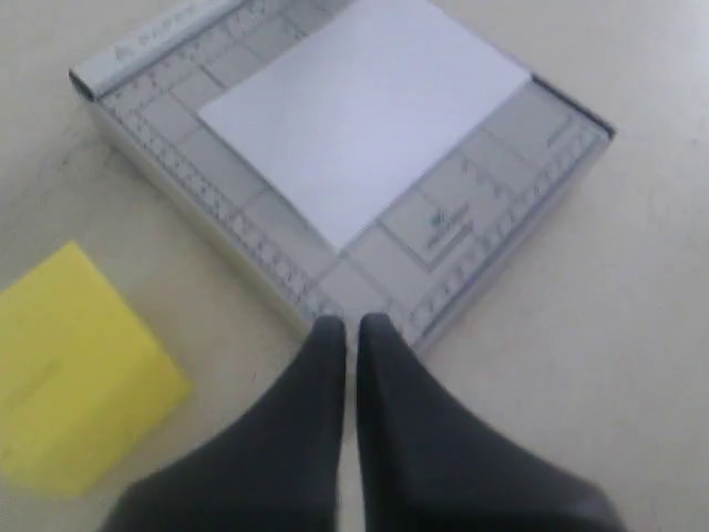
Depth-wise, of the surface at <202, 257> and the surface at <370, 286>, the nearer is the surface at <370, 286>.
In camera coordinates, the surface at <490, 270> has a depth of 25.0 cm.
In this image, the depth of the surface at <157, 207> is roughly 29.7 cm.
